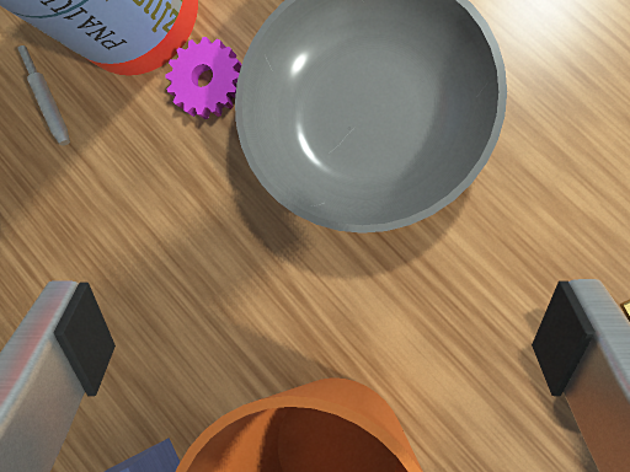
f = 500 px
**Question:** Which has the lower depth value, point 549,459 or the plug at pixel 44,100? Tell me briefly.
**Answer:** Closer: point 549,459

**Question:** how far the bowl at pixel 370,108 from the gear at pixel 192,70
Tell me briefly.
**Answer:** 0.084m

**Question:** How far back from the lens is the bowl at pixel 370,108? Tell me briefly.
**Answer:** 0.216m or so.

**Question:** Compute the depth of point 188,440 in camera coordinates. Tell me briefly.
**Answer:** 0.228m or so.

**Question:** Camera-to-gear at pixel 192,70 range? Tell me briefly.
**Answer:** Close to 0.228m.

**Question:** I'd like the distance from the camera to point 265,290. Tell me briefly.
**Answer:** The depth is 0.225m.

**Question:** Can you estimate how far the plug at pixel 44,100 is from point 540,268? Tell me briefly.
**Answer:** approx 0.240m

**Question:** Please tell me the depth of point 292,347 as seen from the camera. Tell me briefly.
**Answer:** 0.221m.

